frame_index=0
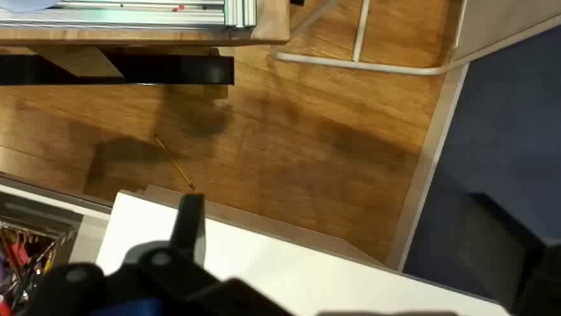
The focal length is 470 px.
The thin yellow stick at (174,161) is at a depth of 1.3 meters.
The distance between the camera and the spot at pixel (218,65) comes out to 1.2 meters.
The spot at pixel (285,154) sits 1.3 meters from the camera.
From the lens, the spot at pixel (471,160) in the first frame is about 1.2 meters away.
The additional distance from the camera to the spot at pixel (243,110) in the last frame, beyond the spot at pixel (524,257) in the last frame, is 1.2 meters.
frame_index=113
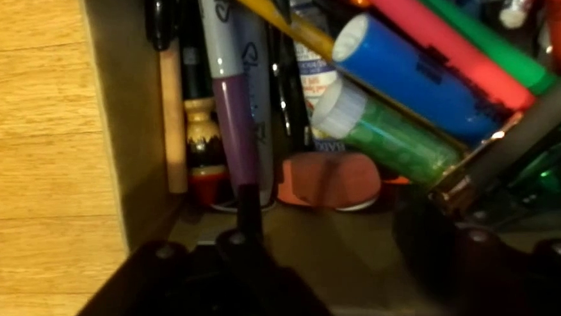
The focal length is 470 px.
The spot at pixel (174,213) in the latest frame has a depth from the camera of 0.2 meters.
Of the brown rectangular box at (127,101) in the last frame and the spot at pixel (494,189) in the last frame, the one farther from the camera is the spot at pixel (494,189) in the last frame.
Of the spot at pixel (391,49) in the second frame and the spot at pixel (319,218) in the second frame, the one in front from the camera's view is the spot at pixel (391,49) in the second frame.
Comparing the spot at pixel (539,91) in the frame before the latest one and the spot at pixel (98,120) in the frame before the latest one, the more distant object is the spot at pixel (98,120) in the frame before the latest one.
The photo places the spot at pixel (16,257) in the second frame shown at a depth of 0.8 meters.
